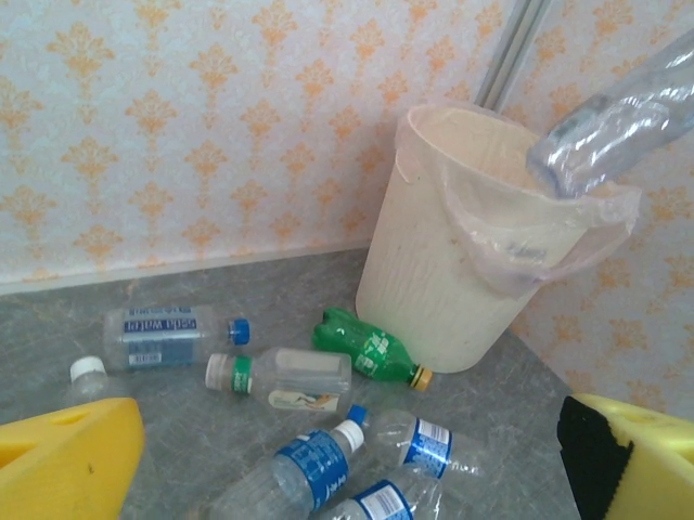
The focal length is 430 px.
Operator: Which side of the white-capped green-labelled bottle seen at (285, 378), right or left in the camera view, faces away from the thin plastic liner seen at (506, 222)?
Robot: Left.
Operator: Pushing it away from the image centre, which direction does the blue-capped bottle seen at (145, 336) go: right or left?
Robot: Left.
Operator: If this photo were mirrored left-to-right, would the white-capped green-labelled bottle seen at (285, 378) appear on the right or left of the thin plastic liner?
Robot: Right.
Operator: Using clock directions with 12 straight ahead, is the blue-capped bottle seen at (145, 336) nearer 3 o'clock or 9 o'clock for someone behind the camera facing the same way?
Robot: 9 o'clock.
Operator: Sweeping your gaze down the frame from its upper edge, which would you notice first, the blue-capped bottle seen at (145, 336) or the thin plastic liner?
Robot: The thin plastic liner.
